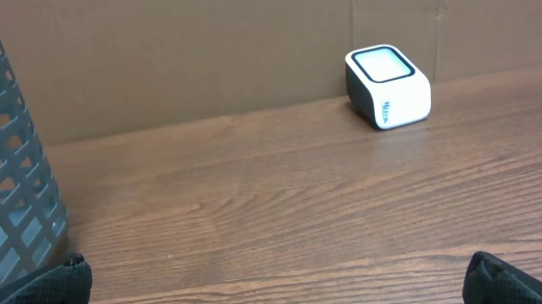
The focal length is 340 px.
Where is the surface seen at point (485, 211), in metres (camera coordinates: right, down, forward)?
(0.208, 0.057, 0.325)

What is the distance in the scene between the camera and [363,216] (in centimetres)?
34.5

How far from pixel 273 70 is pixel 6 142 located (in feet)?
1.403

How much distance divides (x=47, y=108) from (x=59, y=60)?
102 mm

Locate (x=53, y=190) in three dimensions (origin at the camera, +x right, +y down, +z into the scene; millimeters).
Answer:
(-215, 38, 330)

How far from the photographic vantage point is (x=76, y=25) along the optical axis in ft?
1.826

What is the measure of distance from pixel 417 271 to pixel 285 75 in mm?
415

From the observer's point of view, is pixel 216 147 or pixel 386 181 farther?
pixel 216 147

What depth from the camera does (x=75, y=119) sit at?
0.640 meters

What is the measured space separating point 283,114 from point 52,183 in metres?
0.365

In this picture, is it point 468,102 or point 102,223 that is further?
point 468,102

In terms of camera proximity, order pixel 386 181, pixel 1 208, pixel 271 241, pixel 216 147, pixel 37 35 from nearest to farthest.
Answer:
1. pixel 1 208
2. pixel 271 241
3. pixel 386 181
4. pixel 216 147
5. pixel 37 35

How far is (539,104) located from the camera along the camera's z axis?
0.484 m

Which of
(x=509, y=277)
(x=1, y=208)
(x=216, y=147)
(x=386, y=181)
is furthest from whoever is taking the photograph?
(x=216, y=147)

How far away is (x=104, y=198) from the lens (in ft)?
1.473

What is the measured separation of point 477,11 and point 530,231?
16.52 inches

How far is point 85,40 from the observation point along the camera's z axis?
569 millimetres

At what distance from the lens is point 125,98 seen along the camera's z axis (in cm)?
62.1

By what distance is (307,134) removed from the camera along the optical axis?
0.513 m

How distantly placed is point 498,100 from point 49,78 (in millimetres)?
753

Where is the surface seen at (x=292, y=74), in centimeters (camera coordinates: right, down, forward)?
(3.8, -14.0, 60.6)

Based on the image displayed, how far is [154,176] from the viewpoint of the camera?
477mm

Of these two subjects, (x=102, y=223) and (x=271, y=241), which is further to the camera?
(x=102, y=223)
